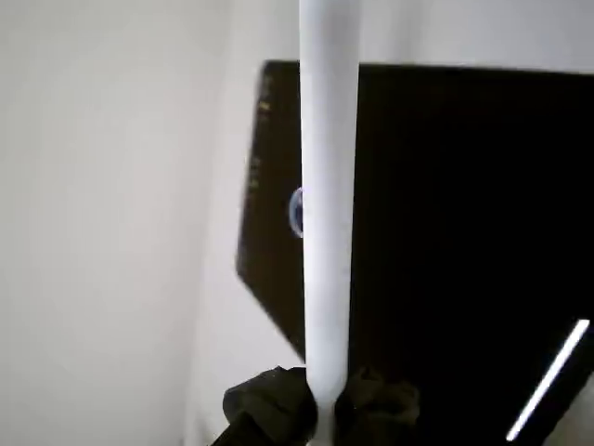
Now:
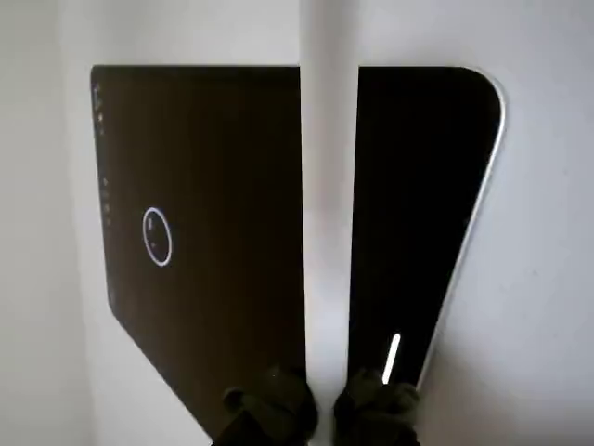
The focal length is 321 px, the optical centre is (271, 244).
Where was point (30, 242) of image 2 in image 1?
[170, 197]
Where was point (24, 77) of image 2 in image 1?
[187, 51]
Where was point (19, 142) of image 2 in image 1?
[175, 109]
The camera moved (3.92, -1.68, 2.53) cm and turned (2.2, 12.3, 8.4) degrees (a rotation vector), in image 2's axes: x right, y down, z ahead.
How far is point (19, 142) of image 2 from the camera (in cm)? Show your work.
In image 1: (175, 109)
Lens distortion: small
Corrected for the turn = (175, 109) rotated by (-2.2, -12.3, -8.4) degrees = (76, 133)
Shift in x = 76 − 19 = 57 px
Pixels from centre = 76 − 271 = -195 px
Depth = (focal length × move right − pixels from centre × move ahead) / shift = (321 × 3.92 − (-195) × 2.53) / 57 = (1258.32 − (-493.35)) / 57 = 1751.67 / 57 = 30.7 cm
